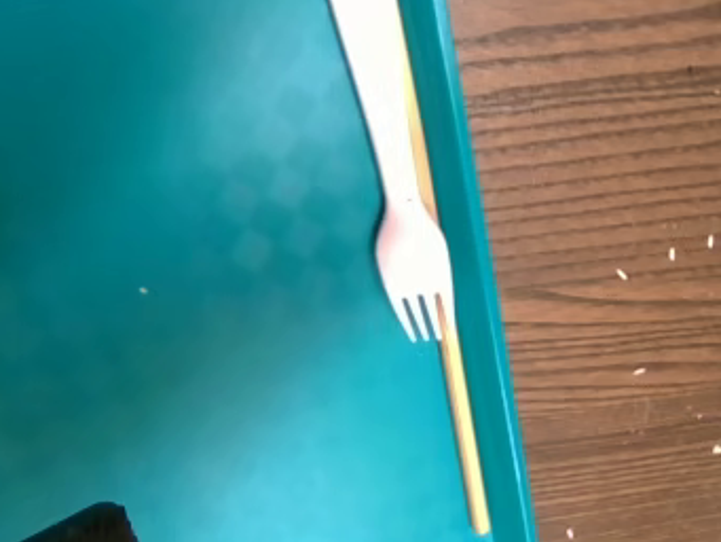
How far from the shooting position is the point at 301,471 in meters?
0.27

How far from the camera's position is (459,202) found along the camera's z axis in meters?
0.24

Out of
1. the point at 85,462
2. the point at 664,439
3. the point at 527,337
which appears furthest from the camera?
the point at 664,439

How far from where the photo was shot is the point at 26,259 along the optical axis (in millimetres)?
235

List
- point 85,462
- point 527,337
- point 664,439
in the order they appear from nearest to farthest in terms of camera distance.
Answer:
point 85,462
point 527,337
point 664,439

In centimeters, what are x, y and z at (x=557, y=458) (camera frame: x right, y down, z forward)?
(9.0, 8.5, 30.1)

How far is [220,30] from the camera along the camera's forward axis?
22.7cm

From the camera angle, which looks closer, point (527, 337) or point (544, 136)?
point (544, 136)

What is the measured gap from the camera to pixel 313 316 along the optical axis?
0.844 feet

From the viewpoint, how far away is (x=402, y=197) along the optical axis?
24.3cm

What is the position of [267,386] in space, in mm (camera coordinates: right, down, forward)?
(-33, 43, 261)

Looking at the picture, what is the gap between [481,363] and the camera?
26.6 cm

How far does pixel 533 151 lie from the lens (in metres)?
0.26

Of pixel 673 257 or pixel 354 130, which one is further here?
pixel 673 257

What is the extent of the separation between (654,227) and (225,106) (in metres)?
0.18

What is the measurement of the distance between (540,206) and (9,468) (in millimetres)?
212

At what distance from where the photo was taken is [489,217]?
263 millimetres

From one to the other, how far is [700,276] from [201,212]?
0.21 metres

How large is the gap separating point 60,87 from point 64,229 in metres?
0.04

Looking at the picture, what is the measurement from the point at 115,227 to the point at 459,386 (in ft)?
0.45

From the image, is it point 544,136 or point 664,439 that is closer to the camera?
point 544,136

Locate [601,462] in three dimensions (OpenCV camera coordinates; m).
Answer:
(0.113, 0.090, 0.307)

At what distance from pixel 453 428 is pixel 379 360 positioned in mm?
46
